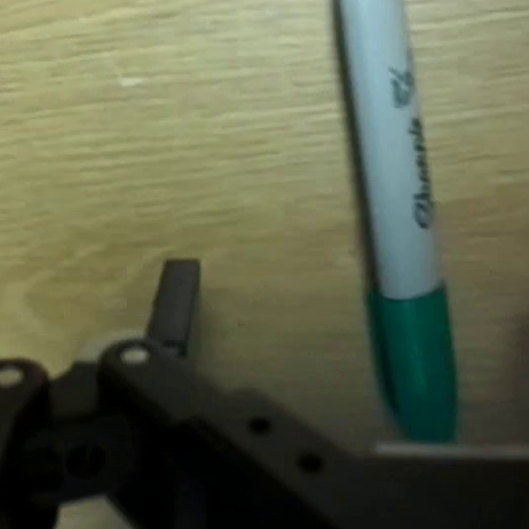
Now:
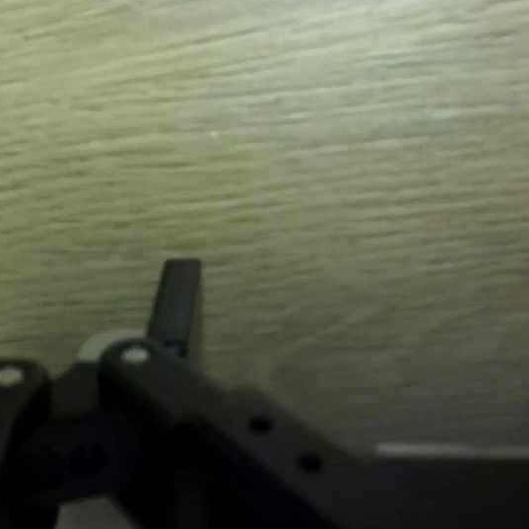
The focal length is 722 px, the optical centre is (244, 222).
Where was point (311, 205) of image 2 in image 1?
[35, 159]
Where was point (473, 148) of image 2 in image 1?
[158, 110]
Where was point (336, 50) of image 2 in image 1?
[37, 31]
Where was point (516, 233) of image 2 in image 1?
[203, 181]
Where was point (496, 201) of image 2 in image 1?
[183, 154]
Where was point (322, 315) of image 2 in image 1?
[57, 251]
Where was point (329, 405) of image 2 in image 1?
[72, 326]
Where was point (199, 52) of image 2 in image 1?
out of view
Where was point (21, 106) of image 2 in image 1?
out of view
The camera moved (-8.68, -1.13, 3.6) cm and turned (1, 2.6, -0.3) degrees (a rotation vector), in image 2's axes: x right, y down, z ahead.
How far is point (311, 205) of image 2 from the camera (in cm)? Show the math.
Same point in image 1: (35, 159)
Lens distortion: small
With the camera's turn undone = (35, 159) rotated by (-1, -2.6, 0.3) degrees = (0, 170)
Parallax in x = 0 − 311 = -311 px
Pixels from centre = 0 − 244 = -244 px
Depth = (focal length × move right − pixels from centre × move ahead) / parallax = (722 × (-8.68) − (-244) × 3.6) / (-311) = (-6266.96 − (-878.4)) / (-311) = -5388.56 / (-311) = 17.3 cm
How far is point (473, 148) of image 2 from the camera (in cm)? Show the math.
Same point in image 1: (158, 110)
Lens distortion: small
With the camera's turn undone = (158, 110) rotated by (-1, -2.6, 0.3) degrees = (125, 122)
Parallax in x = 125 − 473 = -348 px
Pixels from centre = 125 − 244 = -119 px
Depth = (focal length × move right − pixels from centre × move ahead) / parallax = (722 × (-8.68) − (-119) × 3.6) / (-348) = (-6266.96 − (-428.4)) / (-348) = -5838.56 / (-348) = 16.8 cm
